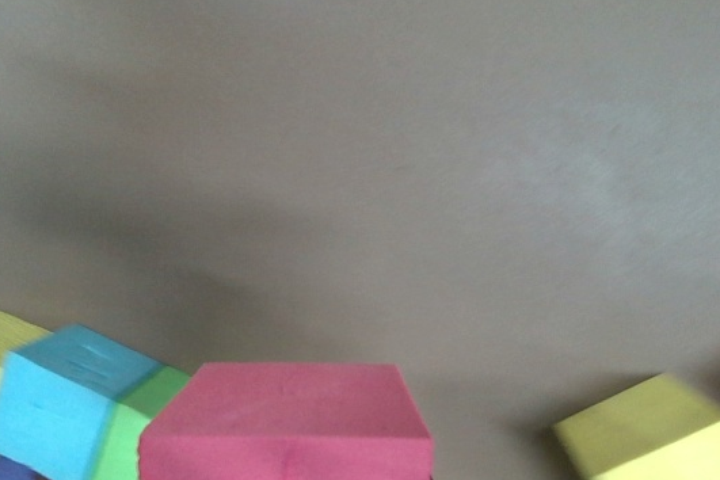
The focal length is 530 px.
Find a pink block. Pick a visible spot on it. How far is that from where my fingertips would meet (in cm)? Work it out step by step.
Where the fingertips would meet: pixel (298, 457), depth ≈ 16.4 cm
Pink block: pixel (285, 473), depth ≈ 10.7 cm
Ahead = object depth - fingertip depth = 10.7 - 16.4 = -5.7 cm
Right of the fingertips ≈ 0.1 cm
Down from the fingertips ≈ -1.8 cm
Total distance = √(ahead² + right² + down²) = √((-5.7)² + 0.1² + (-1.8)²) = 6.0 cm
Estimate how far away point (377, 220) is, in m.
0.295
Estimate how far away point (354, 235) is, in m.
0.298
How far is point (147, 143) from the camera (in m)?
0.305
